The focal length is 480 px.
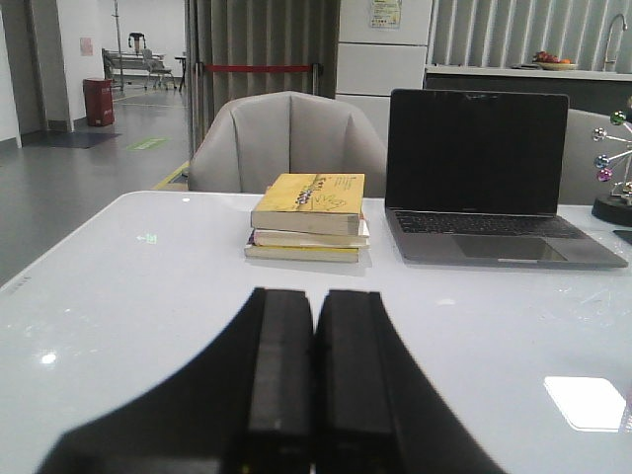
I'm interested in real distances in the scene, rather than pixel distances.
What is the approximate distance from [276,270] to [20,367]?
291 millimetres

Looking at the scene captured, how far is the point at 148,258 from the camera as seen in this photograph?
2.112 ft

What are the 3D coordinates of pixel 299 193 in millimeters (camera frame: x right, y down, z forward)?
(-26, -33, 725)

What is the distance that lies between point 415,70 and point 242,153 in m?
2.354

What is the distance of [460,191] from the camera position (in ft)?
2.763

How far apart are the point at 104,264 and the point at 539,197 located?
0.701 metres

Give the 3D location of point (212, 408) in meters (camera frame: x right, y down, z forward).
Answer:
(-0.015, 0.027, 0.068)

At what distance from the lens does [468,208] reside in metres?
0.847

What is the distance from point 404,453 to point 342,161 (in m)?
1.142

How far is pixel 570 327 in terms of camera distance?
513mm

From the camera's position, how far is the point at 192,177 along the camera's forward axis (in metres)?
1.076

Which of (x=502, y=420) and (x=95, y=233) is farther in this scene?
(x=95, y=233)

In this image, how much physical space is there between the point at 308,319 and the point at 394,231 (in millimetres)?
651

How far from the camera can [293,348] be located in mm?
91

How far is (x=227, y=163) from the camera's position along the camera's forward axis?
1.133 m

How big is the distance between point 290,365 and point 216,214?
29.51 inches

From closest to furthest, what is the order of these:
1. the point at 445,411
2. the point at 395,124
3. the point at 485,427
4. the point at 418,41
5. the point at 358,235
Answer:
the point at 445,411 < the point at 485,427 < the point at 358,235 < the point at 395,124 < the point at 418,41

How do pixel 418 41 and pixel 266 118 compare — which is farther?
pixel 418 41

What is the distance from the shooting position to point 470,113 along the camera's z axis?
0.816 m

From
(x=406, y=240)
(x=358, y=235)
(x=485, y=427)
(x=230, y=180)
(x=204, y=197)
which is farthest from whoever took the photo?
(x=230, y=180)

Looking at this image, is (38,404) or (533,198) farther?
(533,198)

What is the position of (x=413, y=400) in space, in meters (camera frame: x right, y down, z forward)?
(0.015, 0.029, 0.075)

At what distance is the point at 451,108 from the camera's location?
2.673ft
